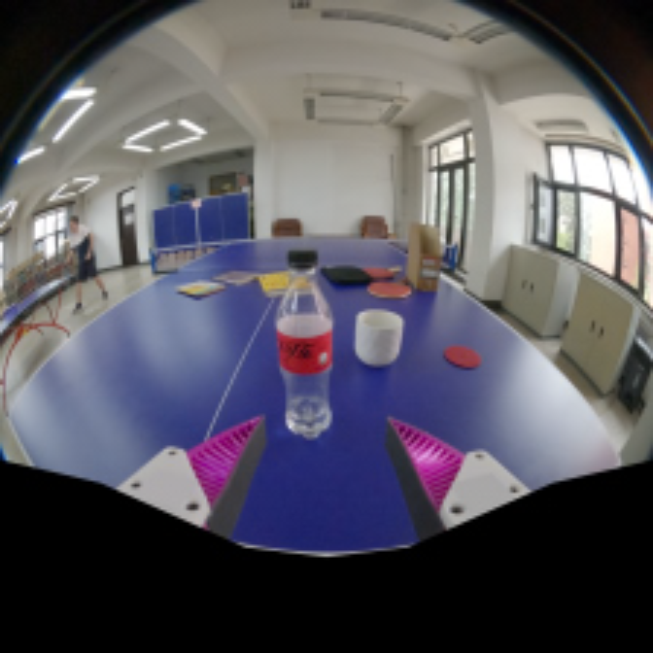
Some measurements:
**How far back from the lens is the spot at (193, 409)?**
Approximately 36.2 cm.

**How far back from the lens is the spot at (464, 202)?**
Approximately 381.9 cm.

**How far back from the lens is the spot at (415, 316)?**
Approximately 72.0 cm.

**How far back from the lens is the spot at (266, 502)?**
Approximately 23.0 cm.

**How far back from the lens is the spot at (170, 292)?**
Approximately 96.2 cm.

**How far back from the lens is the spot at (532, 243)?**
Approximately 266.0 cm.

